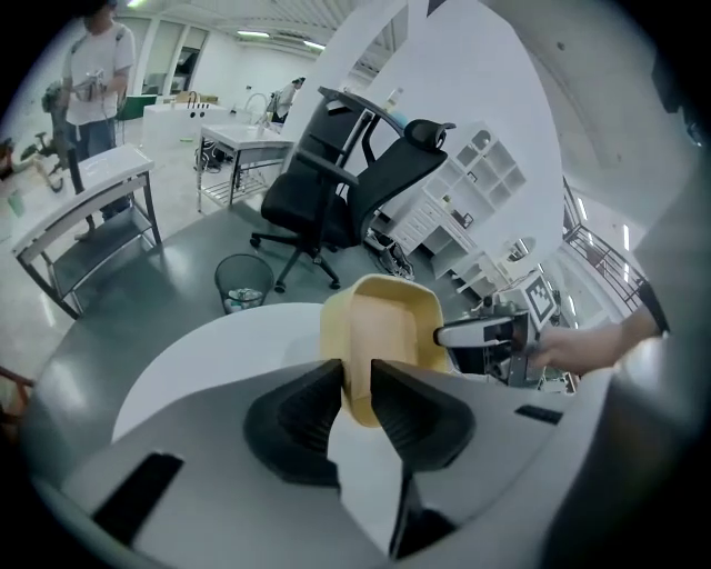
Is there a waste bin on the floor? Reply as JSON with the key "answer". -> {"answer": "yes"}
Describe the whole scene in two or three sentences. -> A gripper with black fingers is at a yellow container above a white table, while a hand on the right holds another gripper-like device by the container's side. Behind it is a bright white room with a black office chair, a wire-mesh waste bin, metal-framed tables and white shelving. A person in a white T-shirt stands at the upper left.
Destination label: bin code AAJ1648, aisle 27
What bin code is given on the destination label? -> The bin code on the label is AAJ1648.
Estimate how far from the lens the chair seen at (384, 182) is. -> That's 0.72 meters.
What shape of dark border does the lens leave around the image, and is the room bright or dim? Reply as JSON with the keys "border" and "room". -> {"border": "rounded", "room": "bright"}
